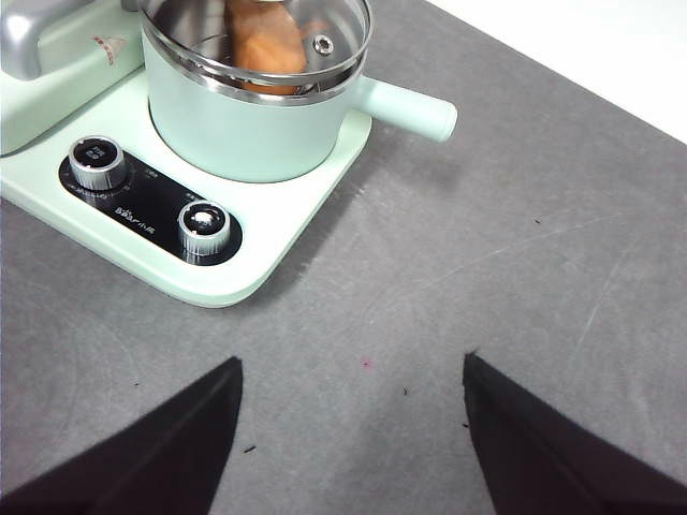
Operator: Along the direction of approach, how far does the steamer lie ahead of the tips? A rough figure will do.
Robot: 22 centimetres
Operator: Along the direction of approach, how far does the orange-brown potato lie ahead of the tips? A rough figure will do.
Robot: 27 centimetres
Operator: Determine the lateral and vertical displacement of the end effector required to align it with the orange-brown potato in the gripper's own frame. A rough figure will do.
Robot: 6 centimetres left and 9 centimetres up
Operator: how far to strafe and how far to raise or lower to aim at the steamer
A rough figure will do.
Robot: 7 centimetres left and 4 centimetres up
